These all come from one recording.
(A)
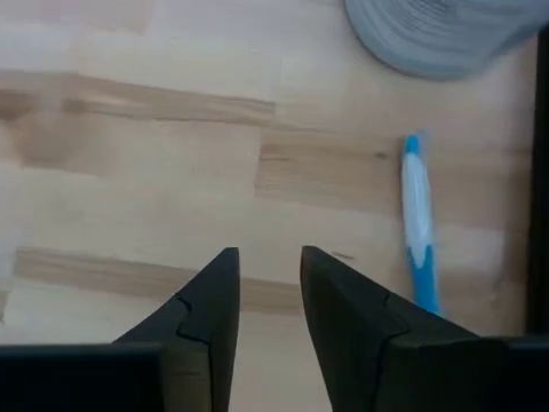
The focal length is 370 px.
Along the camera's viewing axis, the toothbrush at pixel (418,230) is 0.21m out.
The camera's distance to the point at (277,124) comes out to 0.21m.
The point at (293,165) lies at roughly 0.21m from the camera.
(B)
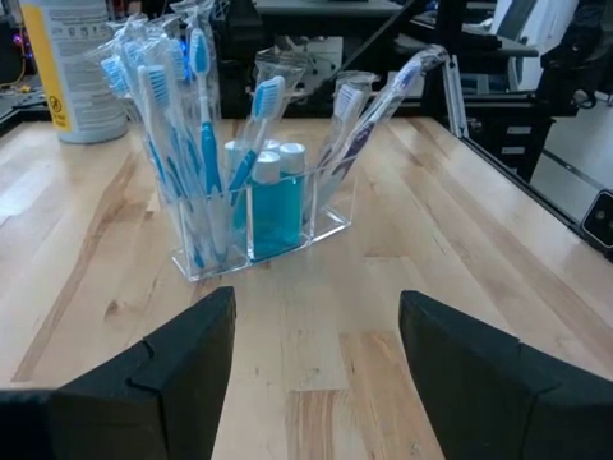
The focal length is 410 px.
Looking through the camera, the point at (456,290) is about 0.37m away.
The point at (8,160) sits 0.55m from the camera.
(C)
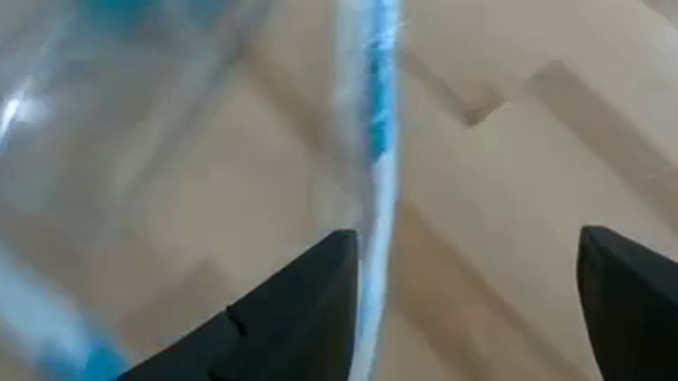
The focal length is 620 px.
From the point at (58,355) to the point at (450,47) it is 0.15m.
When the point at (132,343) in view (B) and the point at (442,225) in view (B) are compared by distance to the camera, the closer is the point at (132,343) in view (B).
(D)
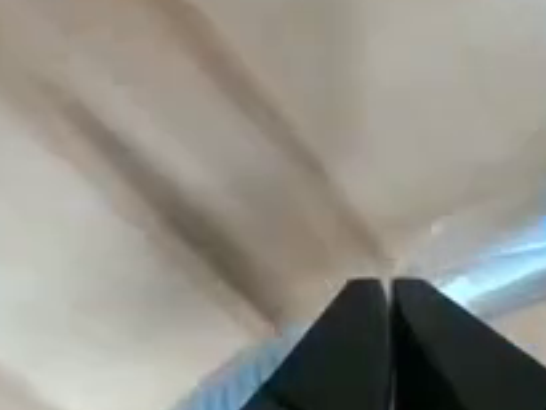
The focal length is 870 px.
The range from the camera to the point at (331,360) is 0.08m.
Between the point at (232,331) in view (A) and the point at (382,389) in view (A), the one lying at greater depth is the point at (232,331) in view (A).
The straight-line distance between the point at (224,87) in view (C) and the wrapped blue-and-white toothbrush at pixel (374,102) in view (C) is 0.05m.
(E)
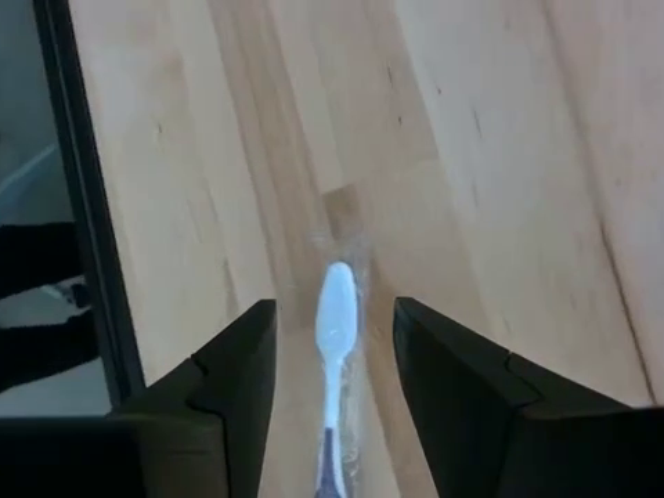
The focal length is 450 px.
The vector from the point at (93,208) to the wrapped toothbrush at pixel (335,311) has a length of 0.12m.
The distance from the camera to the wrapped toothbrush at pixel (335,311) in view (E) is 0.15m.
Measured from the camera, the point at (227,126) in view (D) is 0.11m away.
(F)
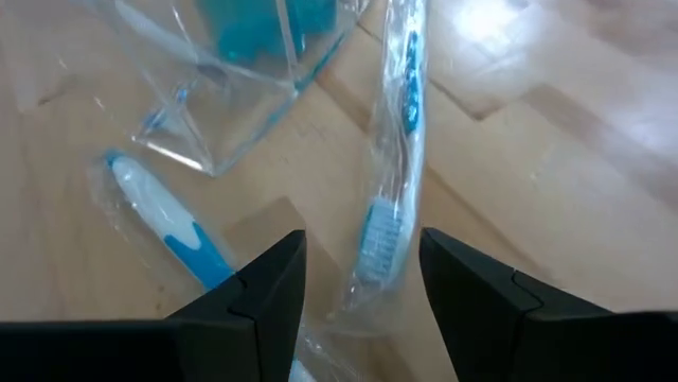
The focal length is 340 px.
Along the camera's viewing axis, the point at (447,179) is 0.14m out.
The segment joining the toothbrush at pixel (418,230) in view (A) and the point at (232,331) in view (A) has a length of 0.15m.
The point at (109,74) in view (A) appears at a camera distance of 0.21m.
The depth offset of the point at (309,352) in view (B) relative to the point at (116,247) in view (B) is -0.09m.
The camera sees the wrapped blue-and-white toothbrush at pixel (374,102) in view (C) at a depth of 0.20m.
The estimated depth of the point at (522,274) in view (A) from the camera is 0.21m.
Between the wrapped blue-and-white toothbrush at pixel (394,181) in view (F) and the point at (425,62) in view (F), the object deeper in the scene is the point at (425,62) in view (F).
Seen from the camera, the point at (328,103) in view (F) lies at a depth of 0.16m.
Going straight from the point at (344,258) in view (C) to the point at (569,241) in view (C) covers 0.12m.
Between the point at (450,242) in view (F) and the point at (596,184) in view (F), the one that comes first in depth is the point at (450,242) in view (F).
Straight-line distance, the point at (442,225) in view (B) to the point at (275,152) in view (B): 0.21m.
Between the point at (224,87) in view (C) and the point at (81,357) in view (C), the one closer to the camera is the point at (81,357) in view (C).
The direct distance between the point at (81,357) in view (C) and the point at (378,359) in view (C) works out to 0.08m.
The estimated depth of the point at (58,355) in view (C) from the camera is 0.18m.
